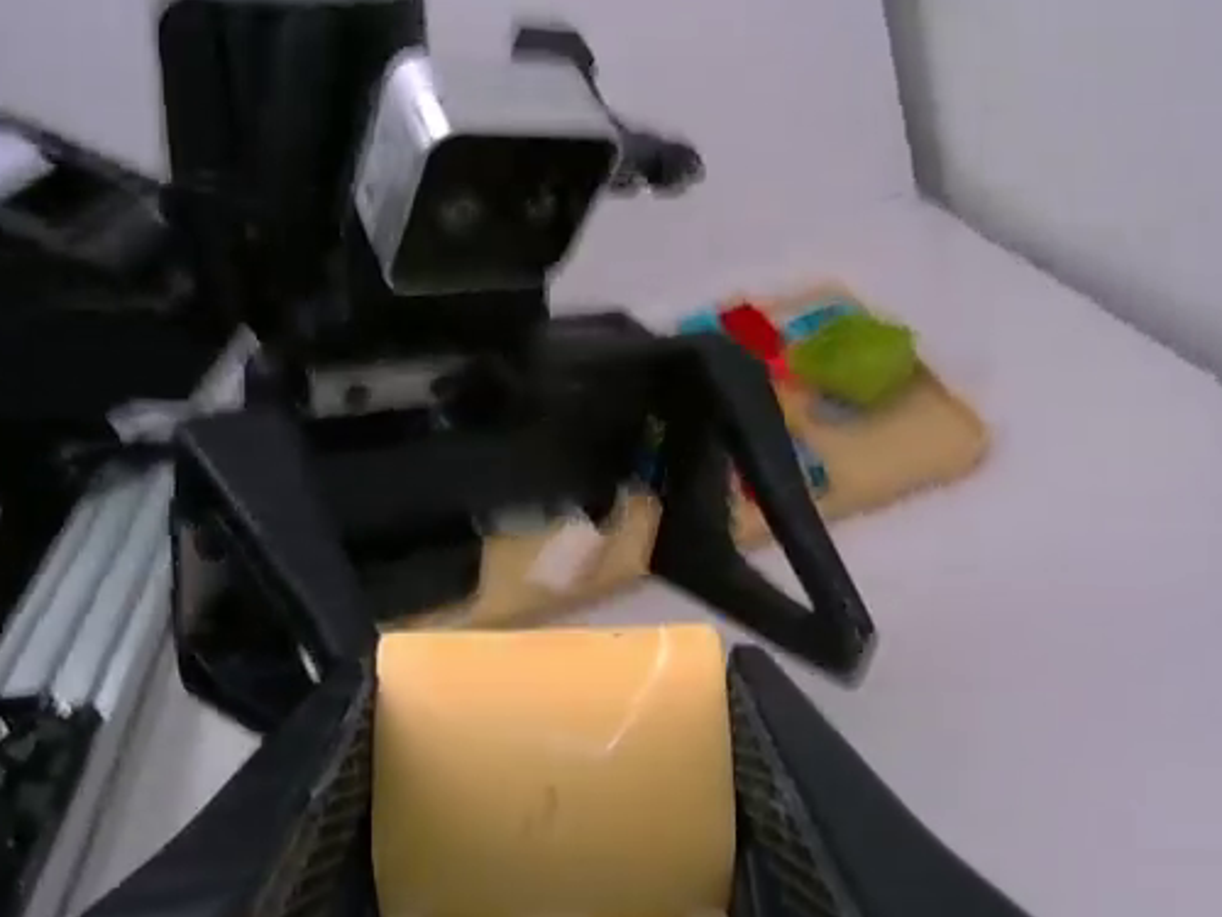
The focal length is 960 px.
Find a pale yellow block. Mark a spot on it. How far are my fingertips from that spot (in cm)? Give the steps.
Where the fingertips would meet: at (559, 703), depth ≈ 9.5 cm
Pale yellow block: at (553, 761), depth ≈ 8.1 cm
Forward = object depth - fingertip depth = 8.1 - 9.5 = -1.4 cm
Right of the fingertips ≈ -0.1 cm
Down from the fingertips ≈ 0.0 cm
Distance = √(forward² + right² + down²) = √((-1.4)² + (-0.1)² + 0.0²) = 1.4 cm
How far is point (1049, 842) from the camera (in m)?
0.361
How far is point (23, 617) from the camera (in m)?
0.693
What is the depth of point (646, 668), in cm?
8.5
